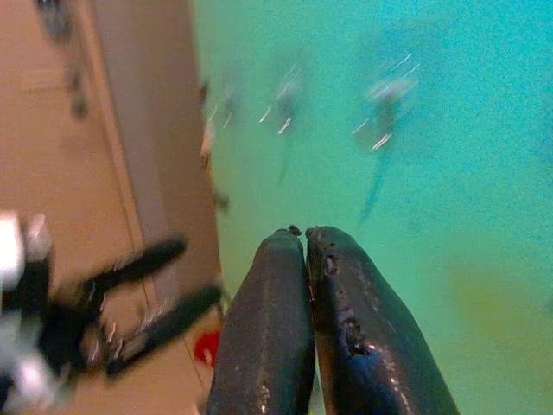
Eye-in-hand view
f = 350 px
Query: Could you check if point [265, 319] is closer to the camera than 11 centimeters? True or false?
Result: True
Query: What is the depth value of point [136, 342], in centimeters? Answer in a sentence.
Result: Point [136, 342] lies at roughly 19.3 centimeters from the camera.
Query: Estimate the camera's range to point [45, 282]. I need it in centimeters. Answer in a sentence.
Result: Relative to the camera, point [45, 282] sits at a depth of 17.5 centimeters.
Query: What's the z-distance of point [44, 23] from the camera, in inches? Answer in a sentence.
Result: In this image, the depth of point [44, 23] is roughly 35.9 inches.
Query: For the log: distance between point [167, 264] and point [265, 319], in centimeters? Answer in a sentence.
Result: Measured in 3D, the distance from point [167, 264] to point [265, 319] is 20.8 centimeters.
